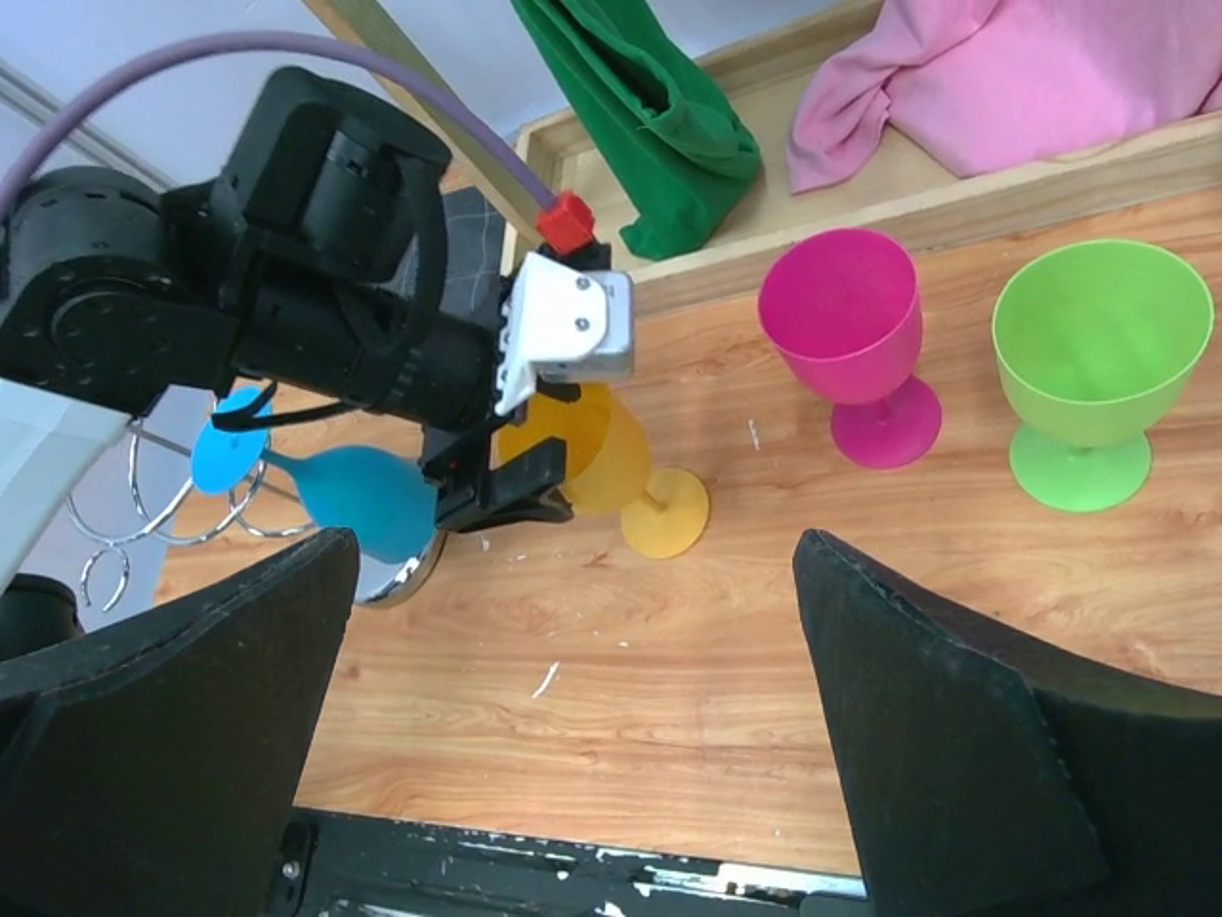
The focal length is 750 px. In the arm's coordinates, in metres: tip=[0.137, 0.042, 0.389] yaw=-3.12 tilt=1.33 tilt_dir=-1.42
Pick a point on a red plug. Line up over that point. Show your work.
Red plug: at (566, 228)
Where the gripper would land: (883, 713)
Offset right in the image ~ -0.050 m
Offset up in the image ~ 0.163 m
Image right, in the arm's axes = (cos(yaw), sin(yaw)) = (cos(-3.12), sin(-3.12)) = (-1.000, -0.022)
Image up, in the arm's axes = (-sin(yaw), cos(yaw)) = (0.022, -1.000)
Move = offset right * image right + offset up * image up = -0.050 * (-1.000, -0.022) + 0.163 * (0.022, -1.000) = (0.054, -0.162) m
Goal = tip + move = (0.137, 0.042) + (0.054, -0.162) = (0.191, -0.120) m
Distance to move = sqrt(0.054**2 + (-0.162)**2) = 0.171 m
Lined up to begin with (within 0.02 m)? 0.171 >= 0.02, so no
